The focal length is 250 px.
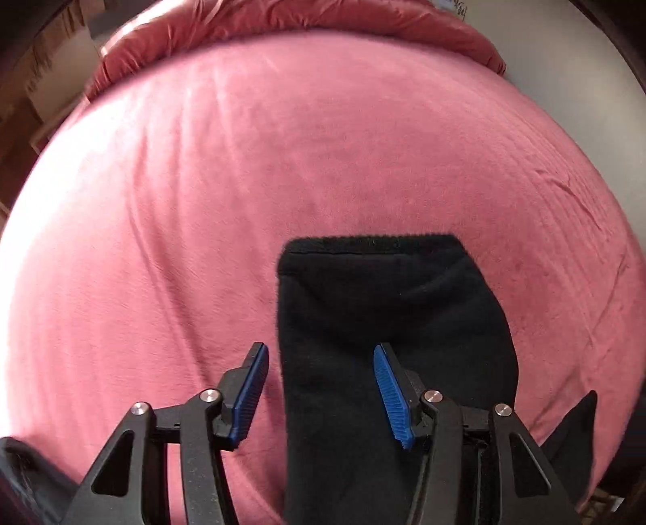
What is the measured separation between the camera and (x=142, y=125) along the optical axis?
211 millimetres

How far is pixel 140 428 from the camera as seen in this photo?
0.157ft

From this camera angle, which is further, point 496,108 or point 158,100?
point 496,108

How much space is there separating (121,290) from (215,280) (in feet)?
0.25

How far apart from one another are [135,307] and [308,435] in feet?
0.43

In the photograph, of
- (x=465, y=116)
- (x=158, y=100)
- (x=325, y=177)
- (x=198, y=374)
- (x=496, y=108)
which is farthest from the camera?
(x=496, y=108)

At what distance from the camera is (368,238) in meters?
0.15

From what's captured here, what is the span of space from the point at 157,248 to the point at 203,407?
0.426 ft

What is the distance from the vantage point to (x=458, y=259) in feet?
0.47

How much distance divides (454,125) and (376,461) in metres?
0.39

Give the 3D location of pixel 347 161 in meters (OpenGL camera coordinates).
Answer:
(0.022, 0.102, -0.196)

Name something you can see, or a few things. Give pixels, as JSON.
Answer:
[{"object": "rolled pink quilt", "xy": [283, 24]}]

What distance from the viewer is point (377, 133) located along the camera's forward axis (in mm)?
222

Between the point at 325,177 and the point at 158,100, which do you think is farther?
the point at 158,100

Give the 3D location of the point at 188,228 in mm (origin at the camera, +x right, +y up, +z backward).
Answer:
(-94, 37, -154)

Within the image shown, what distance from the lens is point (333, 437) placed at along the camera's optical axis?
0.342 ft

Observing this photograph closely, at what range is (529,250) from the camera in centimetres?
19.0

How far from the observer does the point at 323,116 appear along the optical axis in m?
0.23
